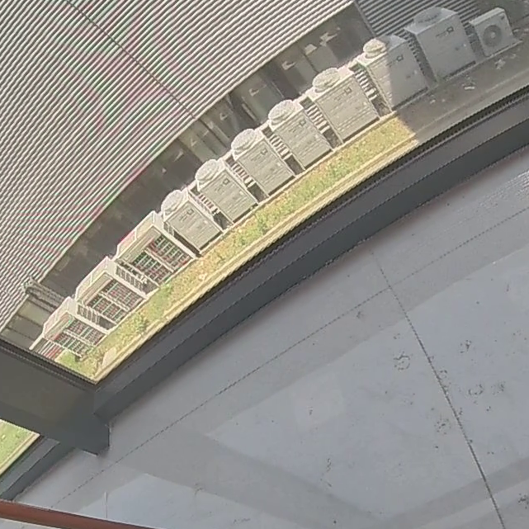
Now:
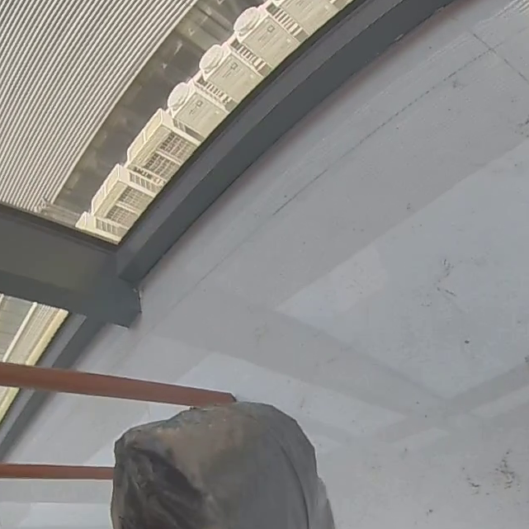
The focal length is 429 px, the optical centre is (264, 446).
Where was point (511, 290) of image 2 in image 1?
[367, 488]
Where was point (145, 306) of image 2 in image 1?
[114, 440]
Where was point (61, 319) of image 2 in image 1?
[32, 439]
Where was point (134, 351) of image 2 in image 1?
[99, 475]
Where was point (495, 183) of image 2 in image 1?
[370, 404]
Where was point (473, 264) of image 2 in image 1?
[346, 465]
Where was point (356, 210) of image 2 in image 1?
[275, 407]
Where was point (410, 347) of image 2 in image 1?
[298, 519]
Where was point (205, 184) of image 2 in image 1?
[170, 357]
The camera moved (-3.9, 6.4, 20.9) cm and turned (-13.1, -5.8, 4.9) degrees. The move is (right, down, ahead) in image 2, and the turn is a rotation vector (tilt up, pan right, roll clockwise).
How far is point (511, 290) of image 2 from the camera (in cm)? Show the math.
In image 1: (367, 488)
Lens distortion: too large to triangulate
Estimated depth ≈ 38.4 cm
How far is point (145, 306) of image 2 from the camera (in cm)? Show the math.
In image 1: (114, 440)
Lens distortion: too large to triangulate
Estimated depth ≈ 85.6 cm
